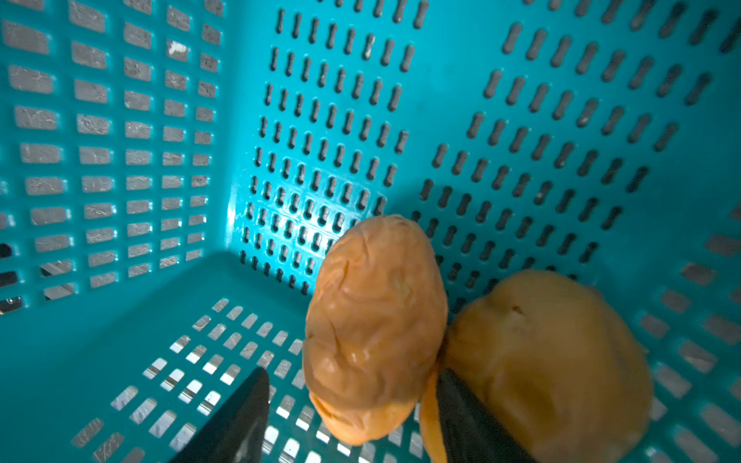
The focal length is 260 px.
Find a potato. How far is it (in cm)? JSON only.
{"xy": [376, 317], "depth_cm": 9.1}
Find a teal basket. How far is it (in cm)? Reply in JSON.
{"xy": [209, 130], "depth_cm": 12.9}
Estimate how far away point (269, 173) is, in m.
0.141
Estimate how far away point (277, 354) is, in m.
0.146
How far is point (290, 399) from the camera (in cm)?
13.3
